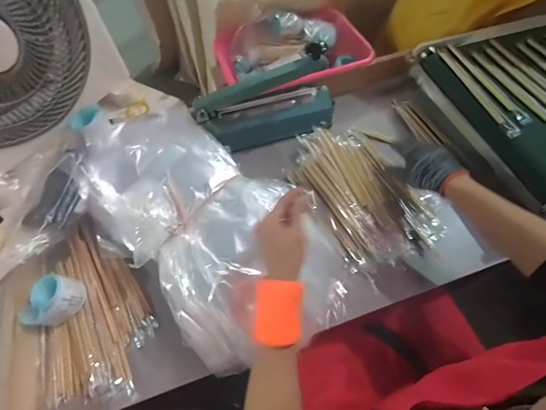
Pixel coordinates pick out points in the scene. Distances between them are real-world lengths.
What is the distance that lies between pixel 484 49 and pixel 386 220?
1.455ft

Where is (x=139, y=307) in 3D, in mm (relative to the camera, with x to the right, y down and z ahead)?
(-225, 173, 516)

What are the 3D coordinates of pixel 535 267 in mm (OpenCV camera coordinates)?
(351, 84, 408)

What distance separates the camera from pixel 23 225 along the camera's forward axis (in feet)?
1.700

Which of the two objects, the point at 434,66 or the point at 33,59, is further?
the point at 434,66

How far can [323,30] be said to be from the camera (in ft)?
2.663

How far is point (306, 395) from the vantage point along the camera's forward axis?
47.2 cm

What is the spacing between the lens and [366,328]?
1.909 feet

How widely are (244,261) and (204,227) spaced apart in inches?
3.42

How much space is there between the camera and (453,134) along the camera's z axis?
65.4cm

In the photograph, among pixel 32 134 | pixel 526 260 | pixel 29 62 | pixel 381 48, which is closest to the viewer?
pixel 526 260

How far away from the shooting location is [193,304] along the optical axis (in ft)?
1.480

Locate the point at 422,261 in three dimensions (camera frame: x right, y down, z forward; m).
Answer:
(0.263, 0.099, 0.537)

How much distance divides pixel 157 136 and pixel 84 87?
17.8cm

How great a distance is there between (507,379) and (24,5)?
0.745 metres

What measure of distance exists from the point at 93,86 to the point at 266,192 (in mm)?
428

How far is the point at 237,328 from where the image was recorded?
431mm

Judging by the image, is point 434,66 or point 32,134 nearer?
point 32,134

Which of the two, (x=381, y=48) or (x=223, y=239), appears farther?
(x=381, y=48)

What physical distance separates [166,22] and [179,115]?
1000 millimetres

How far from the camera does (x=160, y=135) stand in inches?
23.15

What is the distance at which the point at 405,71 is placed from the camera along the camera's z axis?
70.3 centimetres

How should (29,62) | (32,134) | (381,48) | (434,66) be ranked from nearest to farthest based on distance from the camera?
(29,62)
(32,134)
(434,66)
(381,48)
